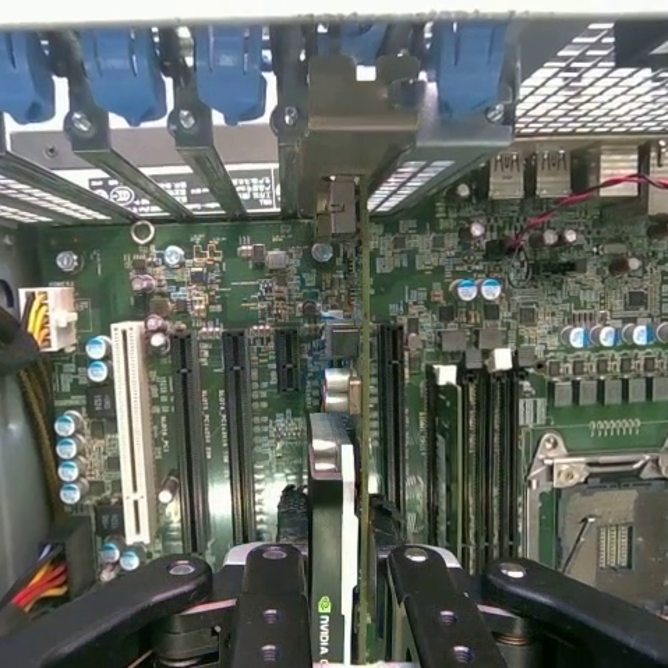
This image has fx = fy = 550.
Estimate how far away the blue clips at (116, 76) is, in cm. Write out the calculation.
Actual size ≈ 1.2 cm
Opposite edges: (90, 83), (156, 66)
Size in pixels = √((156 − 90)² + (83 − 66)²) = 68 px
Distance from the camera = focal length × actual size / size in pixels = 550 × 1.2 / 68 = 9.7 cm
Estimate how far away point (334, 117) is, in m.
0.106
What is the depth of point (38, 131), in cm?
10.8
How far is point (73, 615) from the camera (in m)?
0.085
